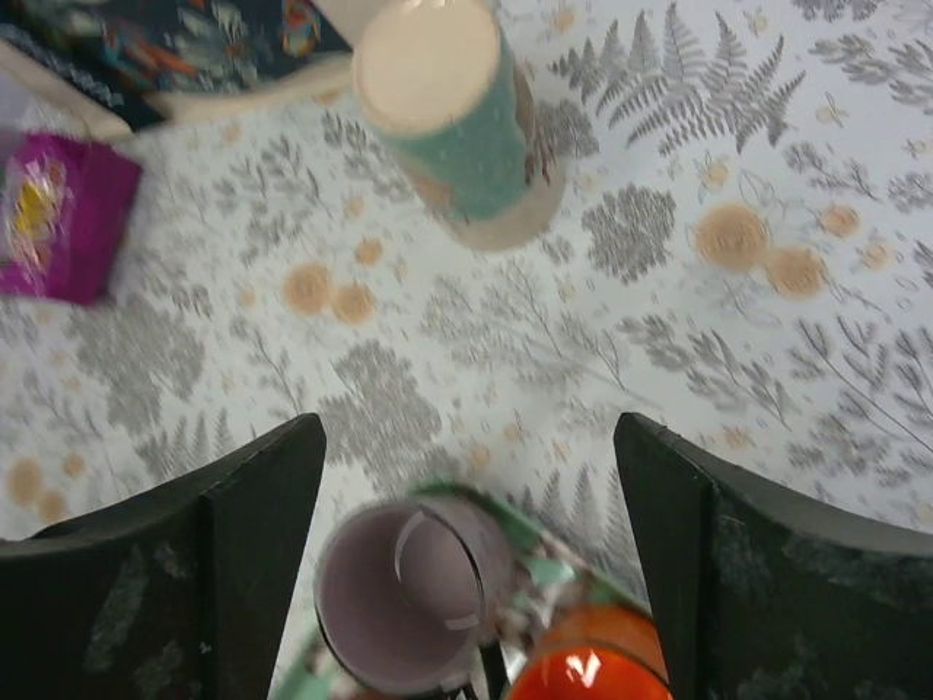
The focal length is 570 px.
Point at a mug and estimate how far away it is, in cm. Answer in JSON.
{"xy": [439, 79], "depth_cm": 25.2}
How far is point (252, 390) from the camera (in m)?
0.420
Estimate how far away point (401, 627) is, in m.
0.321
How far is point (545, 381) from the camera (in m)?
0.358
